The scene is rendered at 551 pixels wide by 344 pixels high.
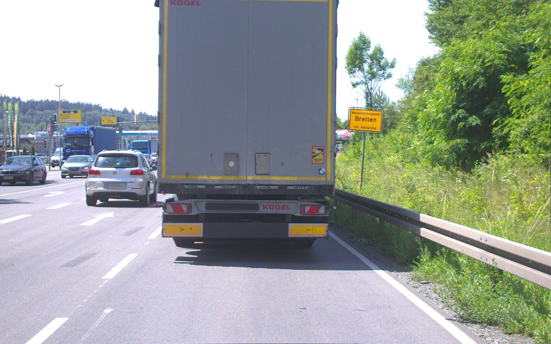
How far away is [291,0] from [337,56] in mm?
1010

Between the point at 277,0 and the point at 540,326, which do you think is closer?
the point at 540,326

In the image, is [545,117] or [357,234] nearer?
[357,234]

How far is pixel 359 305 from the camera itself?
10400 millimetres

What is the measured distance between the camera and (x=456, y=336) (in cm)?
851

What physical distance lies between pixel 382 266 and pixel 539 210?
467 cm

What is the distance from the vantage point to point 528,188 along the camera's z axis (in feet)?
64.5

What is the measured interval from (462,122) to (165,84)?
16.7 m

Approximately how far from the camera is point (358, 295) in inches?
436

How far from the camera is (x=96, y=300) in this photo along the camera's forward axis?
10.5 meters

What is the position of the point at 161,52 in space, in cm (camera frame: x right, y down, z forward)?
(-156, -161, 1371)

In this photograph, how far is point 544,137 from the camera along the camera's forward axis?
915 inches

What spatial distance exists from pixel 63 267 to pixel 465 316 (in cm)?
620

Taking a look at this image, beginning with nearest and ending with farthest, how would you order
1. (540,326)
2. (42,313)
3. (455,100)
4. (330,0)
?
1. (540,326)
2. (42,313)
3. (330,0)
4. (455,100)

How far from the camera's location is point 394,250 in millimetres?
16486

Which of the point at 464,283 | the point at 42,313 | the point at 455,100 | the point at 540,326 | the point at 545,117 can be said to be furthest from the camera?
the point at 455,100

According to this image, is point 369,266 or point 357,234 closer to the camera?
point 369,266

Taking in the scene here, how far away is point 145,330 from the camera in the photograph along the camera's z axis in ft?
28.8

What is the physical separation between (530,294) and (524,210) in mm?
9460

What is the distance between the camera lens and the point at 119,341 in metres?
8.21

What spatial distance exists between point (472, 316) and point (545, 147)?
14878 mm

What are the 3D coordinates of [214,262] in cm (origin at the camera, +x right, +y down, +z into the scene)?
(-85, 135, 1420)

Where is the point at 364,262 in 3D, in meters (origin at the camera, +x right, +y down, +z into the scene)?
(1.33, 1.37, 14.36)
